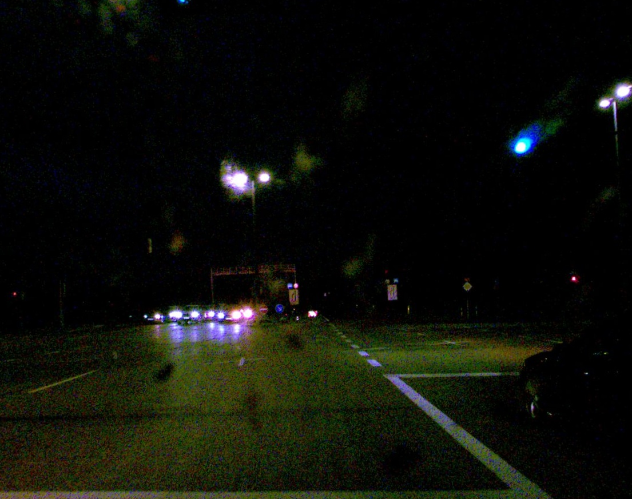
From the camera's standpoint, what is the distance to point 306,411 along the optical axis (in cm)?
775

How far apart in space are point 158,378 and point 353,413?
5806 millimetres

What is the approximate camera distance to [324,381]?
432 inches

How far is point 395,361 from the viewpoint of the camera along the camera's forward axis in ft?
47.2

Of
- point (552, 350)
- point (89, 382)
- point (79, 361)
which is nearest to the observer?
point (552, 350)

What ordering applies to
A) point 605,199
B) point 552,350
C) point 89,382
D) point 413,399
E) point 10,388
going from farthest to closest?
point 605,199, point 89,382, point 10,388, point 413,399, point 552,350

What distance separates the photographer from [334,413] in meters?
7.68

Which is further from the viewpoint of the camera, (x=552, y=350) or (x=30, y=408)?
(x=30, y=408)

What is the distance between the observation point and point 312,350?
1868cm

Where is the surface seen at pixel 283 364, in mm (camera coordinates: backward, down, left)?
(-14277, 2964, 829)

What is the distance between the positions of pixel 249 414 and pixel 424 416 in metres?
2.42

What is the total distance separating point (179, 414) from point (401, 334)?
19.9 m

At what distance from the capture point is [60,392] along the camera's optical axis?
391 inches

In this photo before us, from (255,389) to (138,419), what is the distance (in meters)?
2.85

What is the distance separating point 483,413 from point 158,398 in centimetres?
518

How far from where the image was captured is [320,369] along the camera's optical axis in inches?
508

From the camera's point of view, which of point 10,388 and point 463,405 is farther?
point 10,388

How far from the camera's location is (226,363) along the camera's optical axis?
1463cm

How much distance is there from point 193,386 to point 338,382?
9.32ft

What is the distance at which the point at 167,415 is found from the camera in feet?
25.0

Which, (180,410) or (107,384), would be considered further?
(107,384)

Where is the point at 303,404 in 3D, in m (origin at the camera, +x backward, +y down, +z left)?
(-8.28, 2.33, 0.18)

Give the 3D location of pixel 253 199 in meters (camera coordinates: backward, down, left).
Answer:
(-42.64, -3.74, 4.77)
